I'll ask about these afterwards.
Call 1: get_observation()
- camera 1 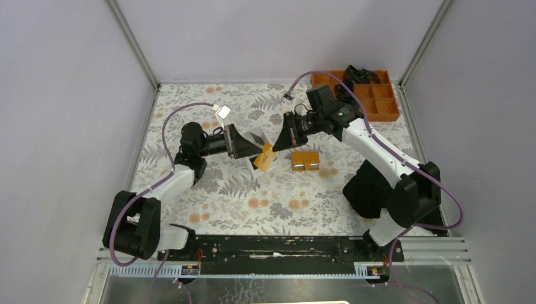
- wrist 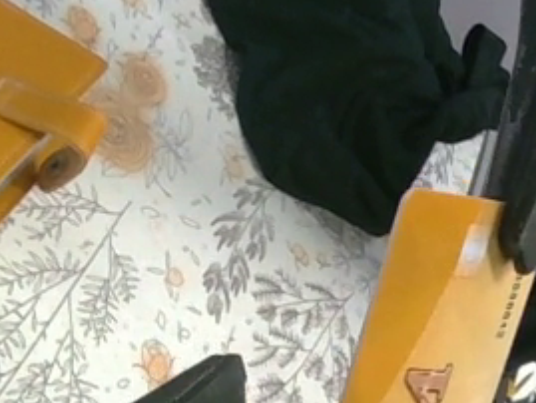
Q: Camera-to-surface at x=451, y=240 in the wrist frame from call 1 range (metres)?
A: 0.158 m
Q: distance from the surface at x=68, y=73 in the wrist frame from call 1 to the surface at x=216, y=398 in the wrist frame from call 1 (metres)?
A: 0.271 m
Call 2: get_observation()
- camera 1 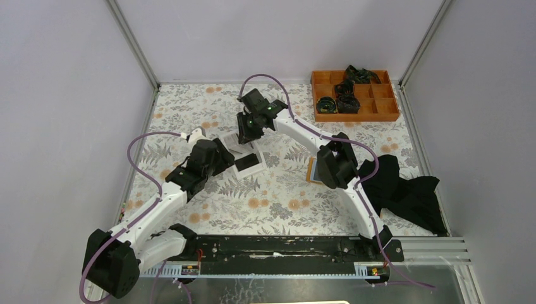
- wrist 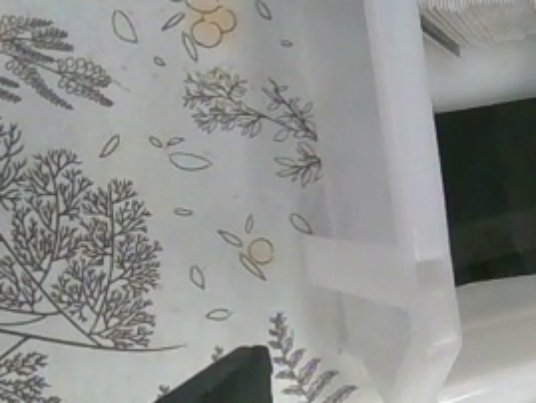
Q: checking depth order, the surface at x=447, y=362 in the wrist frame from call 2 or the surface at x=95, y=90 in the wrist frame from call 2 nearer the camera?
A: The surface at x=447, y=362 in the wrist frame from call 2
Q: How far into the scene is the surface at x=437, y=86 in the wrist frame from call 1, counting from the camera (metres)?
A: 0.579 m
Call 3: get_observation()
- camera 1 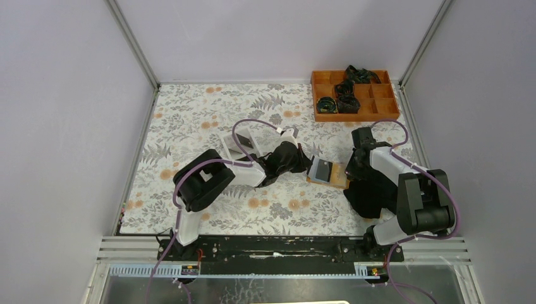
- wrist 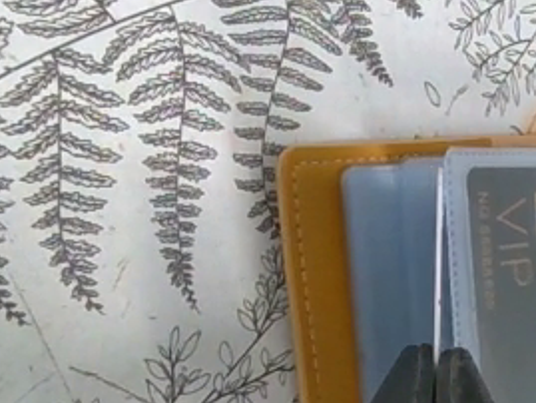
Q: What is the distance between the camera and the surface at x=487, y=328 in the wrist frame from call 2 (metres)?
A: 0.255 m
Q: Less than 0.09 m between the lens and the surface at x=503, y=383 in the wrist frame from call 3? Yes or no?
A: No
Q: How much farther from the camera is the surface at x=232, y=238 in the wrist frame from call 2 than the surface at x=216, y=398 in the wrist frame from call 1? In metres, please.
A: 0.117 m
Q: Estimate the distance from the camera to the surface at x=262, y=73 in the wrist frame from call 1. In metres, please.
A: 0.527 m
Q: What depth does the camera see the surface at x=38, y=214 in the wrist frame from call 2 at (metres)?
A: 0.236 m
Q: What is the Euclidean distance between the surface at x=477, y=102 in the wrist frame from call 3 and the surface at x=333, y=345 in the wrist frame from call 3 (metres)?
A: 0.073 m
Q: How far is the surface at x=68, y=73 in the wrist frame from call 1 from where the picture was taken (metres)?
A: 0.380 m
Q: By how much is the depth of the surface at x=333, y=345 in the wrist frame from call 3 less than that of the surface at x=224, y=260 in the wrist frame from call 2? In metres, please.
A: 0.074 m
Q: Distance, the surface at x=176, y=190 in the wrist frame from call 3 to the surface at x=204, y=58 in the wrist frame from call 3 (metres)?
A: 0.026 m
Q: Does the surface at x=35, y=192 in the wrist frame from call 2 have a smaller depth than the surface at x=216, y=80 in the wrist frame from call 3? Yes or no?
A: No
